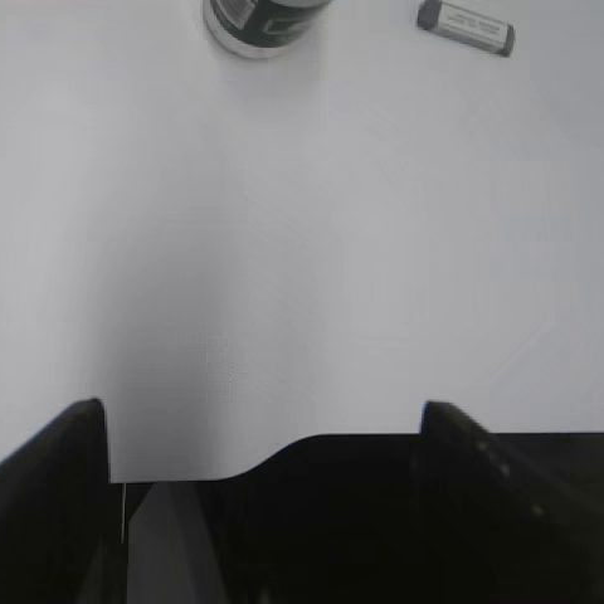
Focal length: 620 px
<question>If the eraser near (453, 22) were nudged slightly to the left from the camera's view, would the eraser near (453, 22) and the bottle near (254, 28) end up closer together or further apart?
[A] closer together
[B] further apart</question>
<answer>A</answer>
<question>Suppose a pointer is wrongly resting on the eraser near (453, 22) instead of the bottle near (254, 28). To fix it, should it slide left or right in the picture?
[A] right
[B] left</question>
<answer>B</answer>
